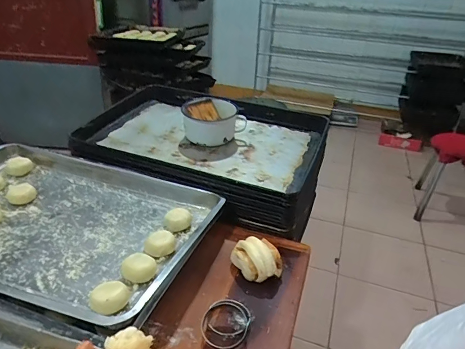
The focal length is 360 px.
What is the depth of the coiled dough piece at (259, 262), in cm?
66.4
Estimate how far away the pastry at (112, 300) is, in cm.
52.9
